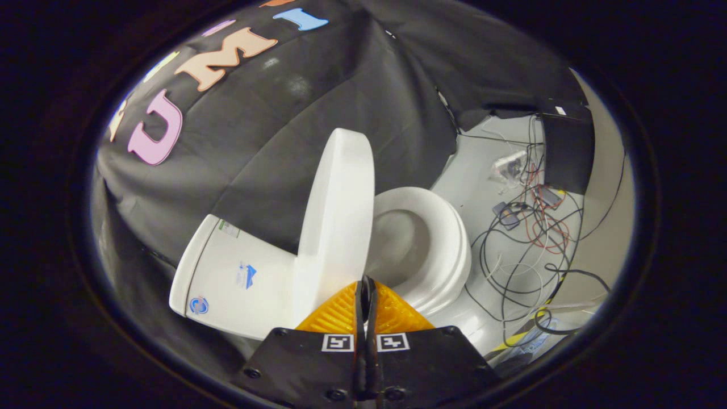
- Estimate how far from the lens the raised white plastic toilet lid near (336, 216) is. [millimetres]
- 128 mm
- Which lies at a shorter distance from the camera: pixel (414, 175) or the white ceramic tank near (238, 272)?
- The white ceramic tank near (238, 272)
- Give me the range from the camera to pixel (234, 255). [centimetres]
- 35.9 cm
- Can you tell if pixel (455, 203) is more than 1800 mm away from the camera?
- No
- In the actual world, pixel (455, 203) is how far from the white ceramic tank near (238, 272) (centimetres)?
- 81.7 cm
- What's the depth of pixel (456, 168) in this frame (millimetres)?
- 853 mm
